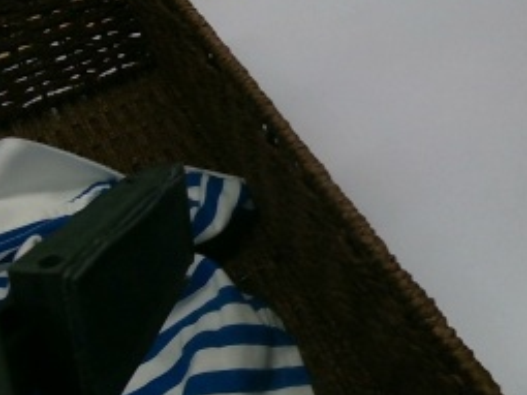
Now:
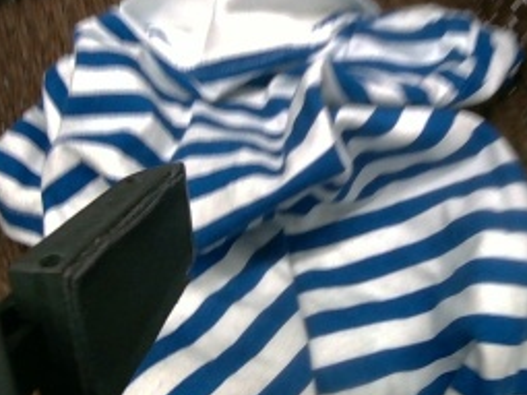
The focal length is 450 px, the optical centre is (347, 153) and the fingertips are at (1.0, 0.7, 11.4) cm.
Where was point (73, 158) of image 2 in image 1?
out of view
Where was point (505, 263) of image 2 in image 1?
[215, 374]
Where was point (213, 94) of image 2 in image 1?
out of view
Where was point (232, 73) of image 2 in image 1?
out of view
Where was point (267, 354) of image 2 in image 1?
out of view
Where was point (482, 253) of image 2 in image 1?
[196, 369]
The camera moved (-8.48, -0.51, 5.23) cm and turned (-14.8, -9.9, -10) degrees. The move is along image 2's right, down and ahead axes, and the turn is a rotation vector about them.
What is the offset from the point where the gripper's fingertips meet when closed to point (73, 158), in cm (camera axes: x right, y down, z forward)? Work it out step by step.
Same point in image 1: out of view, so can't triangulate
Depth by eye ≈ 16.3 cm
Right of the camera = (x - centre x) · depth / focal length = (73 - 347) · 16.3 / 450 = -9.9 cm
Down from the camera = (y - centre y) · depth / focal length = (158 - 153) · 16.3 / 450 = 0.2 cm
From the fingertips = (right, down, depth) - fingertips = (-9.9, 0.2, 16.3) - (1.0, 0.7, 11.4) = (-10.9, -0.5, 4.9) cm
Would closing now pinch that exact spot? no
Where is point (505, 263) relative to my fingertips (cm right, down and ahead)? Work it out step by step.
Same point in image 1: (215, 374)
Lens distortion: small
Without the rotation = (215, 374) rotated by (14.8, 9.9, 10) degrees = (281, 222)
Disparity in x = 281 - 505 = -224 px
Pixels from centre = 281 - 347 = -66 px
Depth = (focal length · move right - pixels from centre · move ahead) / disparity = (450 · (-8.48) - (-66) · 5.23) / (-224) = (-3816 - (-345.18)) / (-224) = -3470.82 / (-224) = 15.5 cm
Right of the camera = (x - centre x) · depth / focal length = (505 - 347) · 15.5 / 450 = 5.4 cm
Down from the camera = (y - centre y) · depth / focal length = (263 - 153) · 15.5 / 450 = 3.8 cm
From the fingertips = (right, down, depth) - fingertips = (5.4, 3.8, 15.5) - (1.0, 0.7, 11.4) = (4.4, 3.1, 4.1) cm
Would closing now pinch that exact spot? no
